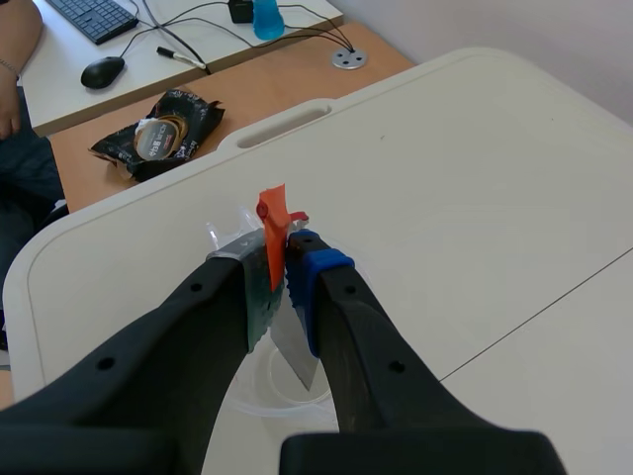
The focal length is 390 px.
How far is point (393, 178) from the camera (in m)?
0.34
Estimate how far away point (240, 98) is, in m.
0.76
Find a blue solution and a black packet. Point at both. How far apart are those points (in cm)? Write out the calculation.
Blue solution: pixel (267, 22), depth ≈ 83.6 cm
Black packet: pixel (181, 111), depth ≈ 69.9 cm
Offset in the image plane ≈ 27.5 cm
Depth offset = 83.6 − 69.9 = 13.7 cm
Straight-line distance = √(offset in the image plane² + depth offset²) = √(27.5² + 13.7²) = 30.7 cm
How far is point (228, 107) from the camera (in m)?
0.74
